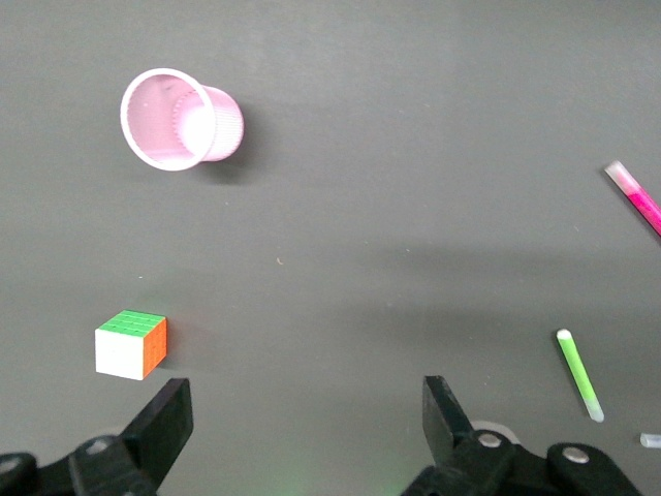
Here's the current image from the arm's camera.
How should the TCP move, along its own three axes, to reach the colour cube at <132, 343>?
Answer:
23.0 cm left, 7.3 cm down, 30.4 cm forward
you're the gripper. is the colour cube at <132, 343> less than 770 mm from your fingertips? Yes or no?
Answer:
yes
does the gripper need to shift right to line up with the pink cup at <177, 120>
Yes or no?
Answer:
no
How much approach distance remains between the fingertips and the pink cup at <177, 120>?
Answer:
28.4 cm
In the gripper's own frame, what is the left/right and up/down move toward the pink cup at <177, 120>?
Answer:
16.0 cm left, 18.1 cm up
